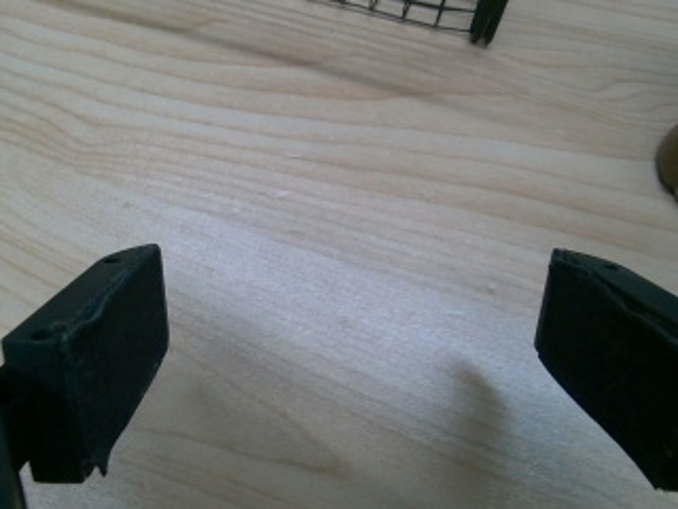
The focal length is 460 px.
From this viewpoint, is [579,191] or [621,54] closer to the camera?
[579,191]

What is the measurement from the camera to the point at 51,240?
0.409 ft

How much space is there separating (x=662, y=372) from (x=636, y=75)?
0.504 ft

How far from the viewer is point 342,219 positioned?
135 millimetres

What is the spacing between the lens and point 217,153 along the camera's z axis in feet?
0.47

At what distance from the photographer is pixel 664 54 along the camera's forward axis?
185mm

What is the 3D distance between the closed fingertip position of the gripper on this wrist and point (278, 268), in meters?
0.02

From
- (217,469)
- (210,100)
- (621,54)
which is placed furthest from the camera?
(621,54)

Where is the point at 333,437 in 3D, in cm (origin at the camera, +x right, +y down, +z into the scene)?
(-0.1, 4.2, 10.6)

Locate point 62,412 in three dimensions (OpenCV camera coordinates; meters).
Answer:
(-0.037, 0.021, 0.059)

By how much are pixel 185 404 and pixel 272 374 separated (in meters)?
0.02

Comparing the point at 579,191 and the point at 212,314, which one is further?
the point at 579,191

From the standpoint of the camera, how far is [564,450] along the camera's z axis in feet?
0.35

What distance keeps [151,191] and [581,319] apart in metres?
0.12

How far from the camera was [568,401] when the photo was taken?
0.11 m

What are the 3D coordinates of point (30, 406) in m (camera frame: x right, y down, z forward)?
(-0.041, 0.020, 0.059)

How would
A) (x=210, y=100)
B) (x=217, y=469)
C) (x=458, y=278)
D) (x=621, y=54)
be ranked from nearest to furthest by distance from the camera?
(x=217, y=469)
(x=458, y=278)
(x=210, y=100)
(x=621, y=54)

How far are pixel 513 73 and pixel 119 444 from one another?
0.17m

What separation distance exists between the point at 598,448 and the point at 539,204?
6.9 centimetres

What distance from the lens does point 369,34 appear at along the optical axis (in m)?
0.18

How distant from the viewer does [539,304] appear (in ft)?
0.41

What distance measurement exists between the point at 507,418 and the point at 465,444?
12 mm

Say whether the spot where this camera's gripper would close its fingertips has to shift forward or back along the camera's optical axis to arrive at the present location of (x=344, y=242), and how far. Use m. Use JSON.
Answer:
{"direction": "forward", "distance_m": 0.019}

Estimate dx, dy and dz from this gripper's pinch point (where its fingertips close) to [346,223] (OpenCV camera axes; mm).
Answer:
(0, -15, 22)

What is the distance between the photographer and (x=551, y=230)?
13.9cm

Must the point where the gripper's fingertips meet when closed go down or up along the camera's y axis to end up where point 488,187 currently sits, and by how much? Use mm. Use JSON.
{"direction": "up", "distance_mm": 27}

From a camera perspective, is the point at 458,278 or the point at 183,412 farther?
the point at 458,278
